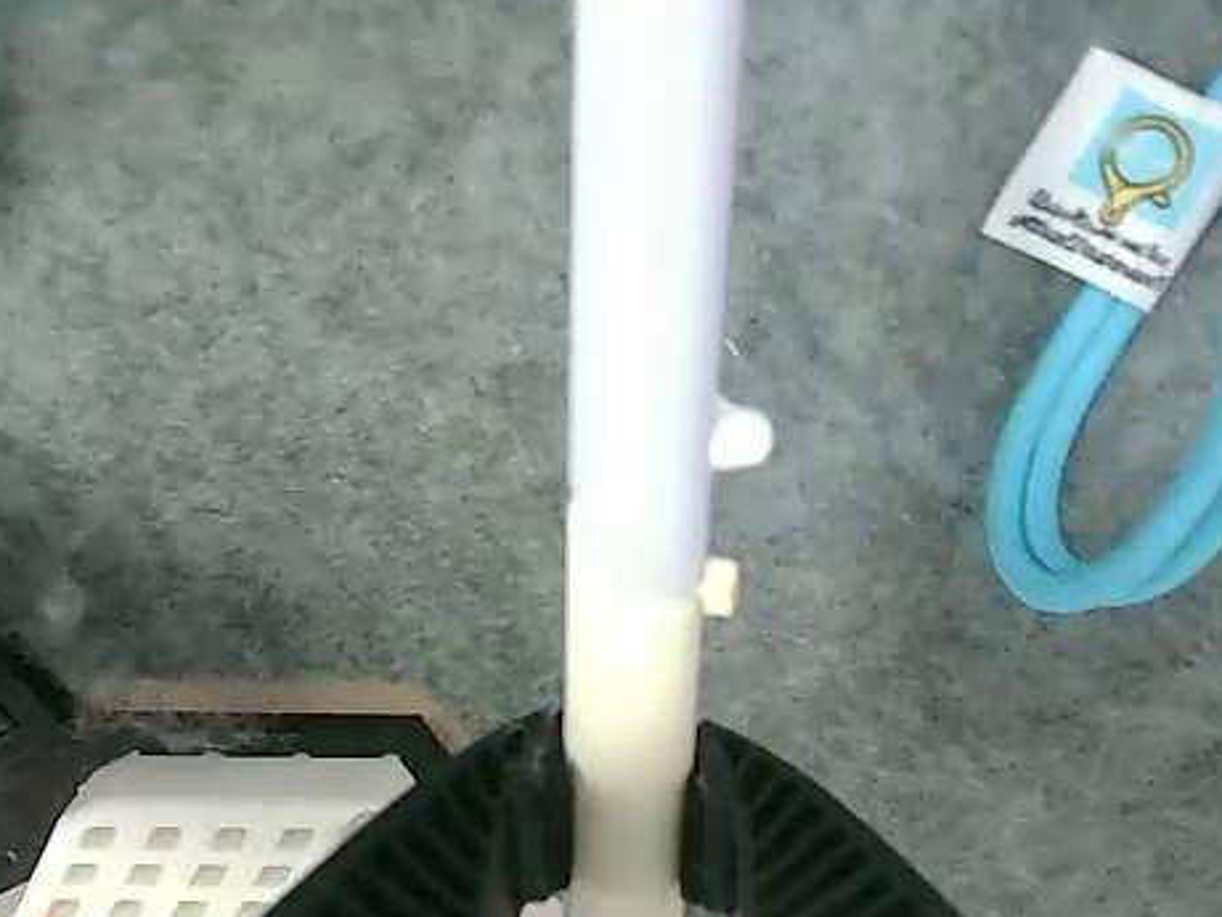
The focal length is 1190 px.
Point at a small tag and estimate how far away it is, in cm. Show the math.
Position in the image: (1119, 184)
Edges: (1037, 136), (1207, 222)
Size in pixels = sqrt((1207 - 1037)**2 + (222 - 136)**2) = 191 px
Real size ~ 2.9 cm
Depth = focal length * real size / size in pixels = 1190 * 2.9 / 191 = 18.1 cm
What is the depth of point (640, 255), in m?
0.099
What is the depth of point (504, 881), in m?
0.112
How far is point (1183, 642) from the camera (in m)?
0.209
